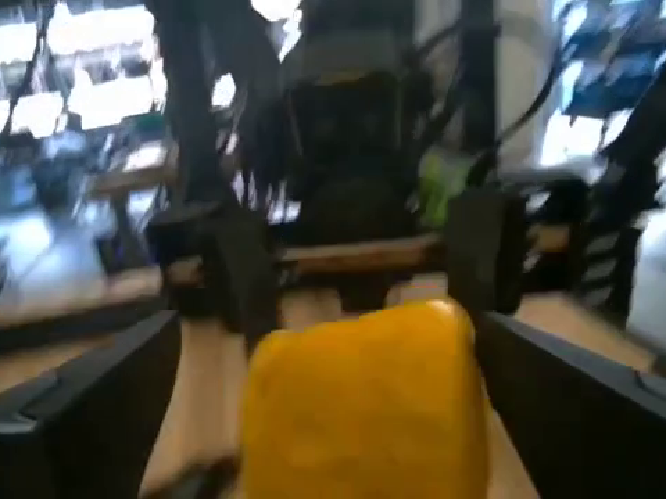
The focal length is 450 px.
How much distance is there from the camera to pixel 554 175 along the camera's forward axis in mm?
180

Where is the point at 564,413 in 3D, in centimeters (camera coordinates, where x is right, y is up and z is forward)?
(4.0, -2.8, 8.0)

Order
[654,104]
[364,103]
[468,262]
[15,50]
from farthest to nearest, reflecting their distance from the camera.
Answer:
1. [15,50]
2. [654,104]
3. [364,103]
4. [468,262]

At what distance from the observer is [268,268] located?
170 millimetres

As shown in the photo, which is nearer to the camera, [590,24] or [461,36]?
[461,36]

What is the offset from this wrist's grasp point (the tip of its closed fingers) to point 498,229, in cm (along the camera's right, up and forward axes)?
(5.7, 2.7, 5.2)

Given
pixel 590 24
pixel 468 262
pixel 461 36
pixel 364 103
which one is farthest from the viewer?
pixel 590 24

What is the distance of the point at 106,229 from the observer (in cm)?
228.5

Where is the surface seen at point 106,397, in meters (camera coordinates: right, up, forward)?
(-0.035, -0.023, 0.067)

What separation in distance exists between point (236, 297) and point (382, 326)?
6.6 cm

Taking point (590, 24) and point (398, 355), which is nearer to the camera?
point (398, 355)

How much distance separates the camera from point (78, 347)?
527mm

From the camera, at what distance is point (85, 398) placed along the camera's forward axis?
62 mm

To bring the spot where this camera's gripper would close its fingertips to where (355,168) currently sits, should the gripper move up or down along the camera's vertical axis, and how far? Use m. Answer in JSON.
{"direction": "up", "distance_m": 0.055}

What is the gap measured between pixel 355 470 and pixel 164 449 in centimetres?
31.1

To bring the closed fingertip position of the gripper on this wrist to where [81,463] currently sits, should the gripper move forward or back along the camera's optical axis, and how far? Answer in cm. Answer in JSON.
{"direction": "back", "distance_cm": 4.9}

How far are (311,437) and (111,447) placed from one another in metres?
0.05

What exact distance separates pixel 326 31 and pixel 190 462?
1.045 feet

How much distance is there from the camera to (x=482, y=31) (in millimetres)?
531

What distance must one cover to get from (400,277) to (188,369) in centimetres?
33.3

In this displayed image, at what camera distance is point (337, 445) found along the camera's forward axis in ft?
0.35

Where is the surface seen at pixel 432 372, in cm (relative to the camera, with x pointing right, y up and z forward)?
(2.2, -2.8, 10.4)

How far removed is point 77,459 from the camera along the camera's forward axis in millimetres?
60

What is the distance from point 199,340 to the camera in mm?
508

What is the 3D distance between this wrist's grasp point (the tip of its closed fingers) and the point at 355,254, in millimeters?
84

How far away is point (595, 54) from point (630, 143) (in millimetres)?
3580

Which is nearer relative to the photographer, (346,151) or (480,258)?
(480,258)
